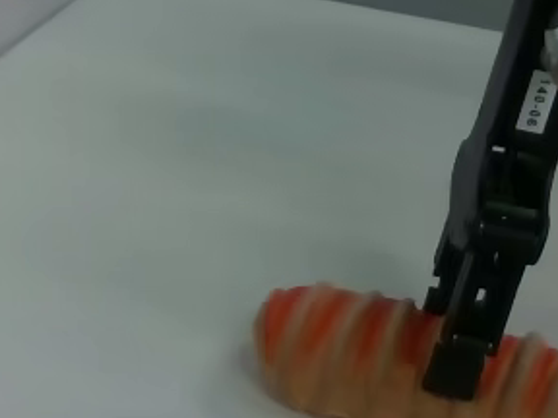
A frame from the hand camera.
Operator: Which is closer to where the photo was taken from, the surface at column 421, row 111 or the bread near column 351, row 358?
Robot: the bread near column 351, row 358
Operator: For my depth test, please say which of the surface at column 202, row 362 and the surface at column 123, row 20 is the farther object.
Robot: the surface at column 123, row 20
Operator: So how far away from us is the surface at column 227, row 97 in this picture?
Robot: approximately 69.3 cm
Operator: The surface at column 289, row 382 or the surface at column 355, row 196, which one's closer?
Robot: the surface at column 289, row 382
